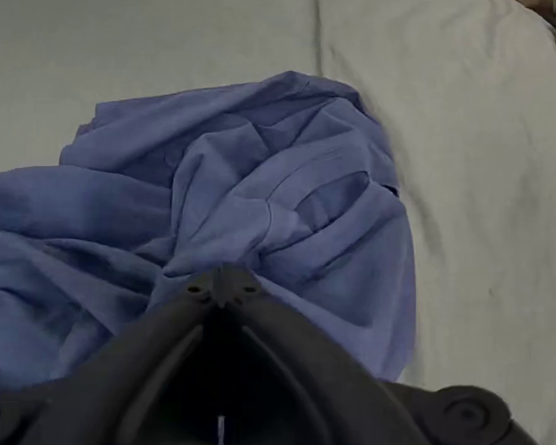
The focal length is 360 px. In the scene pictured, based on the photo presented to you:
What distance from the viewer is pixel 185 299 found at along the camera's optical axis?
96 mm

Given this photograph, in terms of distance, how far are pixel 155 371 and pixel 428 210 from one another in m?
0.24

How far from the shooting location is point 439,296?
22.9 centimetres

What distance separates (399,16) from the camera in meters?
0.39

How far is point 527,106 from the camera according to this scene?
32.2 centimetres

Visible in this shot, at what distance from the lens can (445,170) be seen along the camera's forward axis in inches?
10.98

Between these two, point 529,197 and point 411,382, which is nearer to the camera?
point 411,382

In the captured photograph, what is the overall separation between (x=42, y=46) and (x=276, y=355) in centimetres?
47.0

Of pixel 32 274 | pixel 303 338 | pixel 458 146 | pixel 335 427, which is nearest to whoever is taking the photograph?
pixel 335 427

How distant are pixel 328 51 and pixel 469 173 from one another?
19.2 cm

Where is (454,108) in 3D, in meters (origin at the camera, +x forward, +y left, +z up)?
(0.314, -0.177, 0.100)

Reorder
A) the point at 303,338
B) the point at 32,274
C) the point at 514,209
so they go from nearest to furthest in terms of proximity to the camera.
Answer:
the point at 303,338 → the point at 32,274 → the point at 514,209

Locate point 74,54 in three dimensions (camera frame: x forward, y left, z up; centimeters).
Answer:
(33.7, 23.9, 18.8)

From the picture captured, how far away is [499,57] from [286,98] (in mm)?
315

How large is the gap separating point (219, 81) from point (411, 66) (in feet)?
0.68

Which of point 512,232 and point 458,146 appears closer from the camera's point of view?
point 512,232

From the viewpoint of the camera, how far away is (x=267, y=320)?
8.9 cm

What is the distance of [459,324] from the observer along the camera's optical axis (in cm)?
22.0

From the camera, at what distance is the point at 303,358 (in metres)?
0.07

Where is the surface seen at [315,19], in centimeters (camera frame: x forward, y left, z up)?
(37.8, -5.2, 23.9)

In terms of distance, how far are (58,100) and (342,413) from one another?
0.37m

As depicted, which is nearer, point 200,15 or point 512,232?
point 512,232

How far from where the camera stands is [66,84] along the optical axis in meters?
0.31
